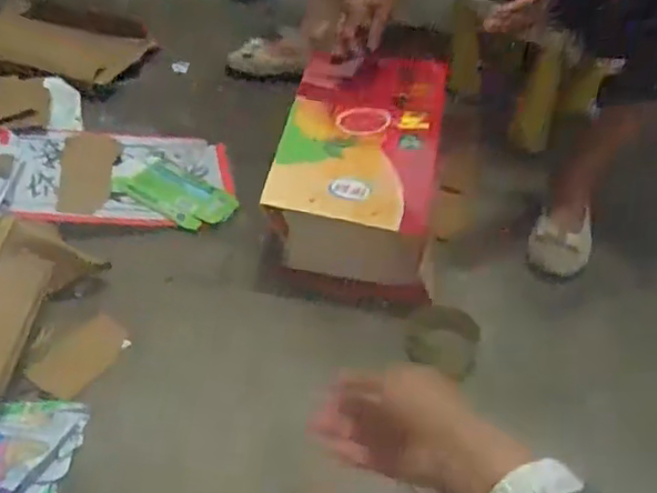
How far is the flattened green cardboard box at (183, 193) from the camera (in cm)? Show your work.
Edge pixels: (113, 177), (238, 204)
Real span ~ 20.7 cm
Span in the image = sqrt((238 - 113)**2 + (204 - 177)**2) = 128 px
Focal length ~ 700 px
Distance = focal length * real span / span in the image = 700 * 20.7 / 128 = 113.2 cm
